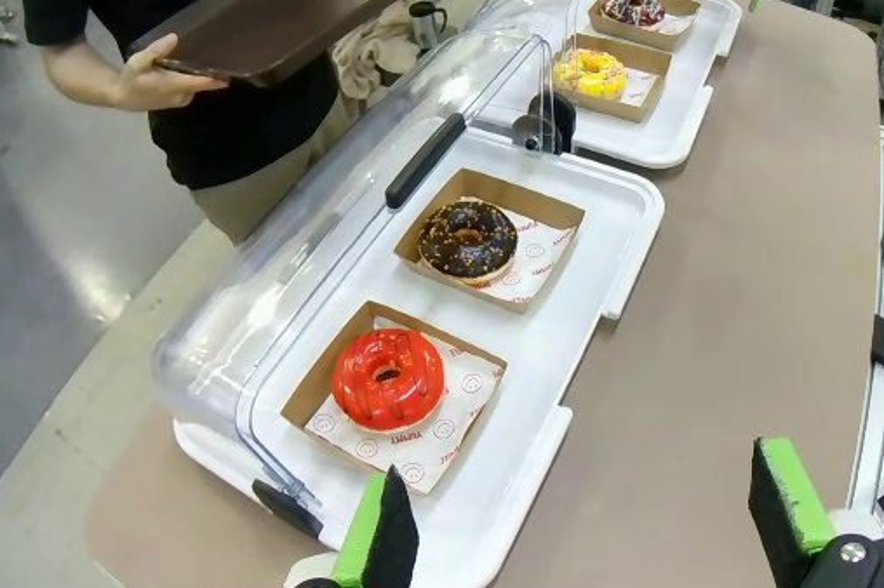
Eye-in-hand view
**Question:** the red donut @ x=387, y=383 how wide
I need it in inches. No need to be exact.
**Answer:** Probably around 3 inches.

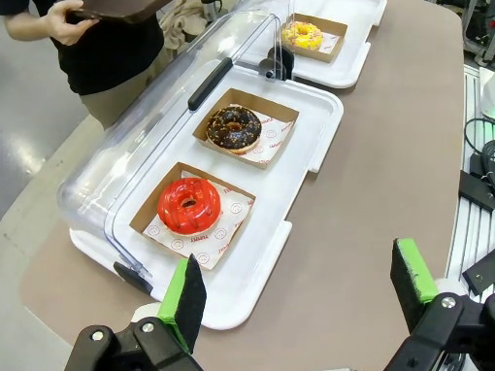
**Question:** the red glazed donut @ x=188, y=208 how wide
I need it in inches. No need to be exact.
**Answer:** Probably around 3 inches.

